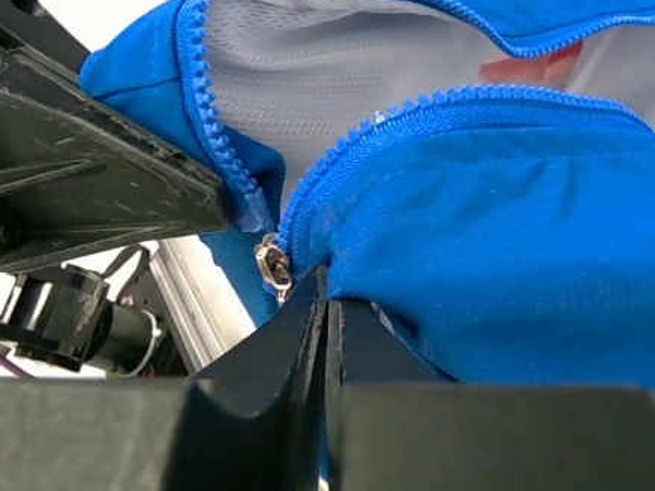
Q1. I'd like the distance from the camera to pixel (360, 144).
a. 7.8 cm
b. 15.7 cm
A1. b.

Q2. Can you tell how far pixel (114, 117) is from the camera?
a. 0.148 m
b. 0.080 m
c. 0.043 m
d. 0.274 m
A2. a.

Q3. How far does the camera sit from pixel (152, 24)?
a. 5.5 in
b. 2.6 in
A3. a.

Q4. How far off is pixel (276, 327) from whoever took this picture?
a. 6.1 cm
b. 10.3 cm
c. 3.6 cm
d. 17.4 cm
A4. b.

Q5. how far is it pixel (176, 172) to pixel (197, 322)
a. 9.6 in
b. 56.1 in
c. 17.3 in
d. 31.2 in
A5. c.

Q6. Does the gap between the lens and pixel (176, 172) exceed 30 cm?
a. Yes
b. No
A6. b.

